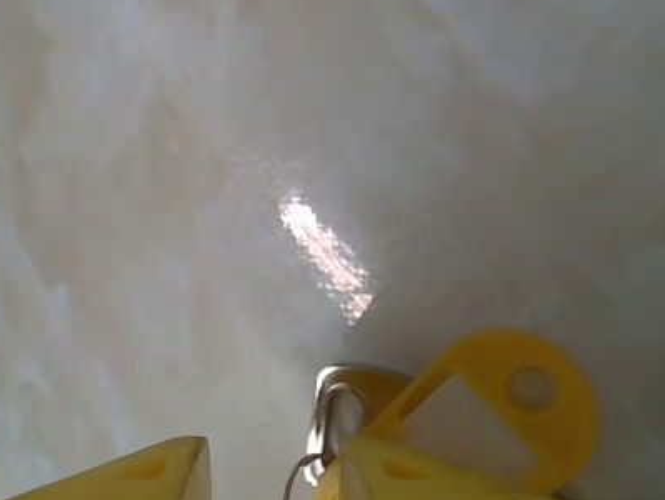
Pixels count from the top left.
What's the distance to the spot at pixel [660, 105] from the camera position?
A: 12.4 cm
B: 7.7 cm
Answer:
B
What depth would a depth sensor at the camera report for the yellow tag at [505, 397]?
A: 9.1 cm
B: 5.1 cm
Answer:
A
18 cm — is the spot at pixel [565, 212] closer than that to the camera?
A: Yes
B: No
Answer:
A
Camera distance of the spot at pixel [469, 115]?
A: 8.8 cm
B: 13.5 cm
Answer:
A
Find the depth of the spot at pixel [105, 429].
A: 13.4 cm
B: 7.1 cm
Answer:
A
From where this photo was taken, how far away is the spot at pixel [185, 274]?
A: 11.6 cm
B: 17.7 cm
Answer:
A
